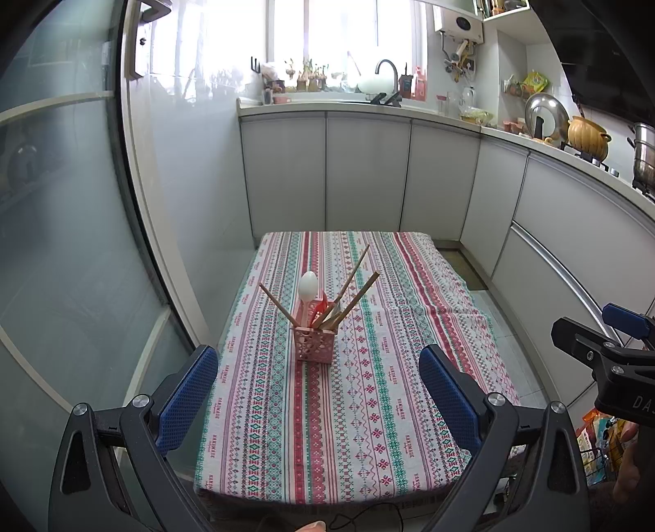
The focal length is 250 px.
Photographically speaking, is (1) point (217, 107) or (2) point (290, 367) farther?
(1) point (217, 107)

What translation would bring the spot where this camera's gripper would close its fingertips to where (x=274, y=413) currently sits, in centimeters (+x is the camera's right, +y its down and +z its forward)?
(-7.6, 19.5, 24.1)

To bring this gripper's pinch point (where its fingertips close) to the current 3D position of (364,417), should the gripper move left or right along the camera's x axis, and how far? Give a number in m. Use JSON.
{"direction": "right", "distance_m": 0.075}

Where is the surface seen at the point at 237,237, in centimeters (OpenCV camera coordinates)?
(-38.2, -17.9, 111.0)

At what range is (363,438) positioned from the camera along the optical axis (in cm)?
33.7

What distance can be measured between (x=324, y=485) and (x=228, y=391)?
0.233 metres

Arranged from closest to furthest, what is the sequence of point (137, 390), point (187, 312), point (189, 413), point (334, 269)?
point (189, 413) → point (137, 390) → point (187, 312) → point (334, 269)

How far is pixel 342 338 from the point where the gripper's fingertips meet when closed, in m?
0.390

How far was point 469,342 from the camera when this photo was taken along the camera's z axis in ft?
1.572

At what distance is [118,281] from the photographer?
26.7 centimetres

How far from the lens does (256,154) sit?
1.087 m

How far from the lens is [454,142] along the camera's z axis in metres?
1.013

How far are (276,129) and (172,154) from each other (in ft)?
2.108

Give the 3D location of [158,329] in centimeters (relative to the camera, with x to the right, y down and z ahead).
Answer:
(-26.7, 8.8, 34.9)

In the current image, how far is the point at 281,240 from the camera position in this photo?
2.737 ft

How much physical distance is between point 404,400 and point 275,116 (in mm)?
1177

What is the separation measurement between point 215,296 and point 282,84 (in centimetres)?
142.4

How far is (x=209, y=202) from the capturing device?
0.788 meters

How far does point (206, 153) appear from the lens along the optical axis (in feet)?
2.357

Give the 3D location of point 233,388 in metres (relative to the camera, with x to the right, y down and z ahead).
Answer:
(-0.156, 0.202, 0.403)

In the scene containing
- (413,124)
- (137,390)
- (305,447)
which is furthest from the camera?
(413,124)

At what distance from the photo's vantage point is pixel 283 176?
3.802 feet

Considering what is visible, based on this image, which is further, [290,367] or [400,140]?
[400,140]

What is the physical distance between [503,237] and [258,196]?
4.026 ft

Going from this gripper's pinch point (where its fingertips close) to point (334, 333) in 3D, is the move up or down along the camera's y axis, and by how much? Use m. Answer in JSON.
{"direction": "down", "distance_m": 0.056}

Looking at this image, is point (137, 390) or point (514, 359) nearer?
point (137, 390)

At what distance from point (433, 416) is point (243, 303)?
484 mm
